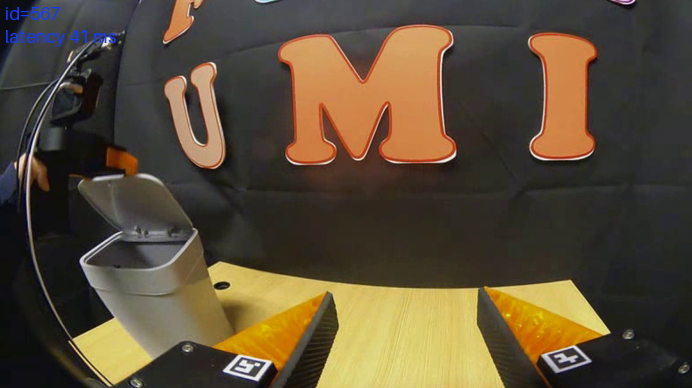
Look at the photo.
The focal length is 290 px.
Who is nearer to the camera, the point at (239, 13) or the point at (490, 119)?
the point at (490, 119)
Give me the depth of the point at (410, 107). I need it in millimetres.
around 499 mm
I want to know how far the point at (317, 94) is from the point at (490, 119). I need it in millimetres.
around 352 mm
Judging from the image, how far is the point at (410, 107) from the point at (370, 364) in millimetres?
around 555 mm
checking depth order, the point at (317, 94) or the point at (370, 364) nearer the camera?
the point at (370, 364)
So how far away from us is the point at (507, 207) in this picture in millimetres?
around 514 mm
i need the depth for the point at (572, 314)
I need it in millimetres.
around 421 mm
